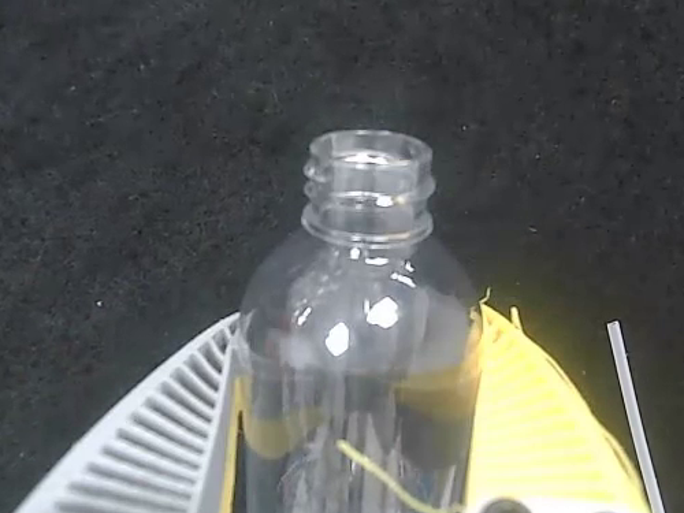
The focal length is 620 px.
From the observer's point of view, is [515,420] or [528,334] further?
[528,334]

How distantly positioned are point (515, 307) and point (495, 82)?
6.4 centimetres

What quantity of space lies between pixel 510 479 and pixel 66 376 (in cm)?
11.4

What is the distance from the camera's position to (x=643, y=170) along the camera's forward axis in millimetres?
183

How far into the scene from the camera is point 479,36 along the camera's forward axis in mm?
176

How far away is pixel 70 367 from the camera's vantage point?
15.6cm

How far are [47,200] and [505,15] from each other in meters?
0.13

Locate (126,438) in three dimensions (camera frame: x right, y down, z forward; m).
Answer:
(-0.032, 0.027, 0.093)

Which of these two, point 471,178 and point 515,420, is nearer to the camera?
point 515,420

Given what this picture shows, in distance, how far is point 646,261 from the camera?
0.18 metres

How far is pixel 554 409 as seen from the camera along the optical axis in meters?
0.10

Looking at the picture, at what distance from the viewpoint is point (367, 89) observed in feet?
0.56

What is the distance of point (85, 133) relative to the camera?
0.518 ft

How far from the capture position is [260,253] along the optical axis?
0.16m

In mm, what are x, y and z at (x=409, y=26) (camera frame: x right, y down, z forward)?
(19, -64, 173)

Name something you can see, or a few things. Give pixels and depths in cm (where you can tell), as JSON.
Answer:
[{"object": "clear bottle", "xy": [360, 333]}, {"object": "thin white tube", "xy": [634, 430], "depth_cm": 18.0}]

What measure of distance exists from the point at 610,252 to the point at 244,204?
106mm
